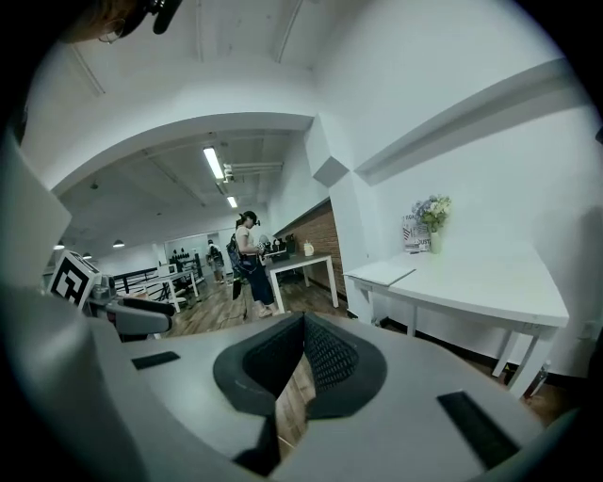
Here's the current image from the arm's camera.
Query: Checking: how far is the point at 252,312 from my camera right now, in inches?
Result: That's 84.5 in.
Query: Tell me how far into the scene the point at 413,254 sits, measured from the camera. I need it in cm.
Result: Close to 78.0 cm.
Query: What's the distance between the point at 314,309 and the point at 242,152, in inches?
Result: approx 140.2 in
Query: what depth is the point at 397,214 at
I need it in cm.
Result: About 97.6 cm.
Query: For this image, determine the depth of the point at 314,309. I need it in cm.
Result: About 189.3 cm from the camera.
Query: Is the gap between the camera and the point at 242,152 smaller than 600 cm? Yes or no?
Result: yes
